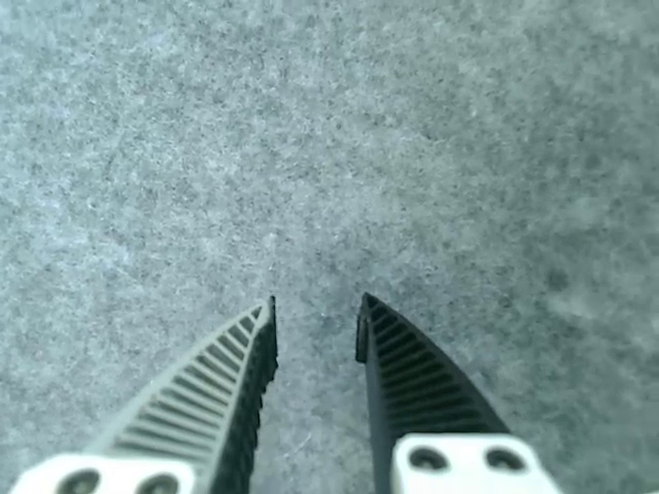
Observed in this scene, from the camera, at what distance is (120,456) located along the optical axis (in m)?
0.078

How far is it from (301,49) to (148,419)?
11.4 cm

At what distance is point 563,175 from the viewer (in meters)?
0.144

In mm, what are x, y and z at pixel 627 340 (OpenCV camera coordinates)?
(92, 29, 144)

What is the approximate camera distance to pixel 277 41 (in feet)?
0.483

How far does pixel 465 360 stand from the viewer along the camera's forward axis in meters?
0.147

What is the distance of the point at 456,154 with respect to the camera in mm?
145

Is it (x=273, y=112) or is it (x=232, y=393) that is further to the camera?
(x=273, y=112)

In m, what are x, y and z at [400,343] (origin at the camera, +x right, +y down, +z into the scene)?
(0.016, 0.022, 0.108)

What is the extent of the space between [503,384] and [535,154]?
7.2 centimetres

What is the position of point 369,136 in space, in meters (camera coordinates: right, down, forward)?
(0.012, -0.035, 0.146)

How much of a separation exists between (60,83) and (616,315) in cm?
19.0

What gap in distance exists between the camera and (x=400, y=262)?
0.147 m

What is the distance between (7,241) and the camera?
0.151 metres

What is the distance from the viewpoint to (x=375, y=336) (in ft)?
0.368

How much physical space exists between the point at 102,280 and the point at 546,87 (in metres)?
0.152

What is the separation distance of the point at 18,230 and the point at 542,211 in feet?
0.548

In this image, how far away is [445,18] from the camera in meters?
0.145

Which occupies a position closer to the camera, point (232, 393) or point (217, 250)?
point (232, 393)

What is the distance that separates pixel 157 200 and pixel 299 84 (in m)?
0.058

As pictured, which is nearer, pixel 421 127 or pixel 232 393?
pixel 232 393
